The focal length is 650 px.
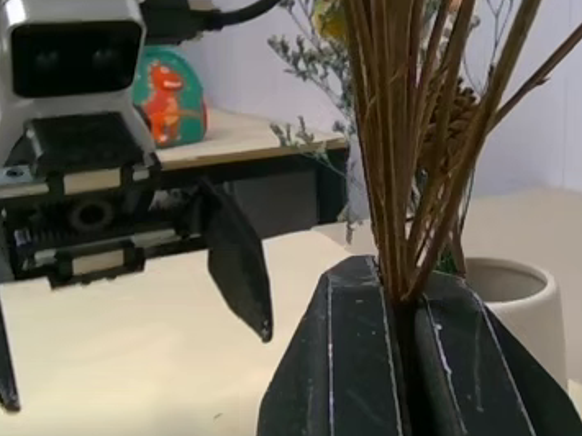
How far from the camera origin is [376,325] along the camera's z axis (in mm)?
72

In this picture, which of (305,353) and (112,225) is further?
(112,225)

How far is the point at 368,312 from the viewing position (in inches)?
2.94

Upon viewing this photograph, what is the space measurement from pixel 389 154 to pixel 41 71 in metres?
0.187

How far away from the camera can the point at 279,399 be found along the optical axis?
66mm

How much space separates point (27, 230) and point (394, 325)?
7.65 inches

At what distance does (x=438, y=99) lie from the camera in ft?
0.261

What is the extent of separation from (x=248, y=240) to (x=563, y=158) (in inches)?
29.94

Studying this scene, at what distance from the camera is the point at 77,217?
0.239 m

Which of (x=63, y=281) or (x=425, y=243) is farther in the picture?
(x=63, y=281)

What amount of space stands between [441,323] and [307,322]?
16 millimetres

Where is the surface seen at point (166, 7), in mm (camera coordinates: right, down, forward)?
(-47, -80, 250)

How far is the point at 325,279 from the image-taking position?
0.084 metres

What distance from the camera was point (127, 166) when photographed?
232 millimetres

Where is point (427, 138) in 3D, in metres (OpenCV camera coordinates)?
(0.017, -0.010, 0.080)

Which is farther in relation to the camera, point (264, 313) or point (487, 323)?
point (264, 313)

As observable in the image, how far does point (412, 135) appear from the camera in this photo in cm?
7.6

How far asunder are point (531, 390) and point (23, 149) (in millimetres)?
217

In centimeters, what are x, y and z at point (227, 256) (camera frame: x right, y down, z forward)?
(-2.4, 1.5, 25.5)

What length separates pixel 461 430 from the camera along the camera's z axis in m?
0.060

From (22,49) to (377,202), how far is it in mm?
179
